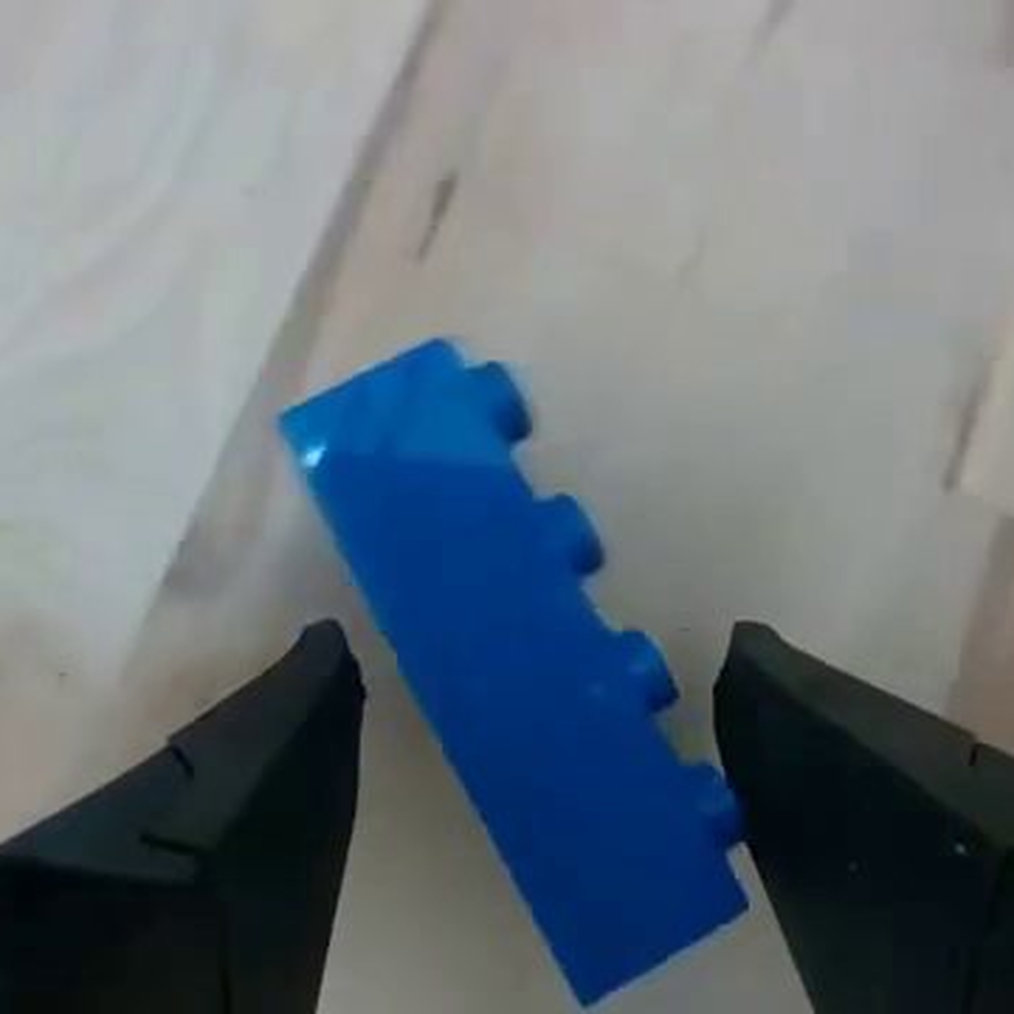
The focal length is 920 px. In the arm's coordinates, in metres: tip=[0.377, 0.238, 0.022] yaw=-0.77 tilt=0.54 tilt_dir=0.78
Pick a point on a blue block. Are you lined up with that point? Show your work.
Blue block: at (545, 688)
Spot straight below the gripper: (535, 673)
Error right in the picture: about -0.002 m
Error up in the picture: about -0.002 m
Picture right, in the arm's axes = (cos(yaw), sin(yaw)) = (cos(-0.77), sin(-0.77)) = (0.718, -0.696)
Picture up, in the arm's axes = (-sin(yaw), cos(yaw)) = (0.696, 0.718)
Move = error right * picture right + error up * picture up = -0.002 * (0.718, -0.696) + (-0.002) * (0.696, 0.718) = (-0.003, 0.000) m
Goal = tip + move = (0.377, 0.238) + (-0.003, 0.000) = (0.374, 0.238) m
Distance to move = sqrt((-0.003)^2 + 0.000^2) = 0.003 m
Lined up (within 0.02 m)? 0.003 < 0.02, so yes
